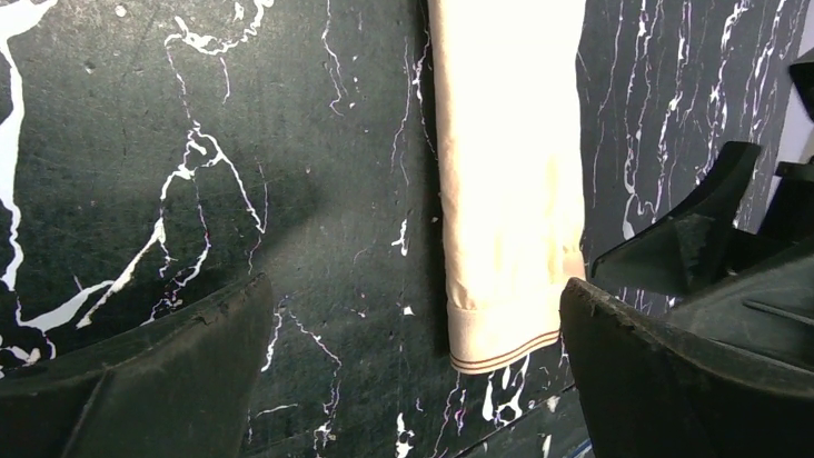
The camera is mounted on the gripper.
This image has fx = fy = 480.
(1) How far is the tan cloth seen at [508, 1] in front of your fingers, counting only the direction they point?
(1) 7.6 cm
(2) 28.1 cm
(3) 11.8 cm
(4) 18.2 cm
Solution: (3) 11.8 cm
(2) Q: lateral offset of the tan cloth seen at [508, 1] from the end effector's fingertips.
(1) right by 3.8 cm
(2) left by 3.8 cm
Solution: (1) right by 3.8 cm
